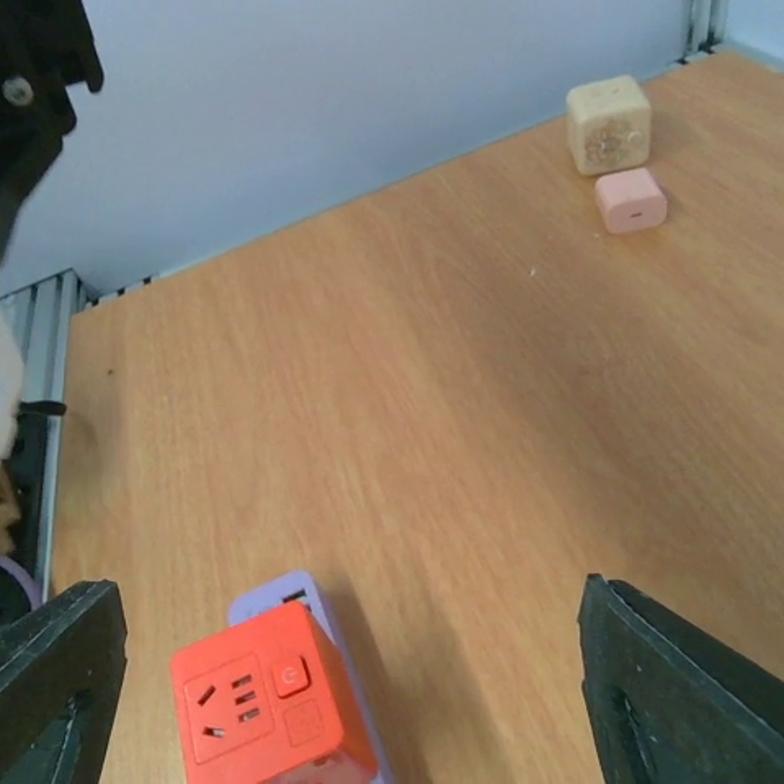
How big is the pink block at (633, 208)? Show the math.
Actual span: about 4.8 cm
Endpoints: (624, 172), (639, 231)
Apparent span = sqrt((639 - 624)^2 + (231 - 172)^2) = 61 px
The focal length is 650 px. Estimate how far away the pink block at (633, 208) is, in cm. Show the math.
Distance = focal length * actual span / apparent span = 650 * 4.8 / 61 = 51.1 cm
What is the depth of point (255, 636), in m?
0.254
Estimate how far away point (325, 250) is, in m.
0.585
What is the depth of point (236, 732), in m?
0.232
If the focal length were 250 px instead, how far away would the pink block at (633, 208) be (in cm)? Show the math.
Distance = focal length * actual span / apparent span = 250 * 4.8 / 61 = 19.7 cm
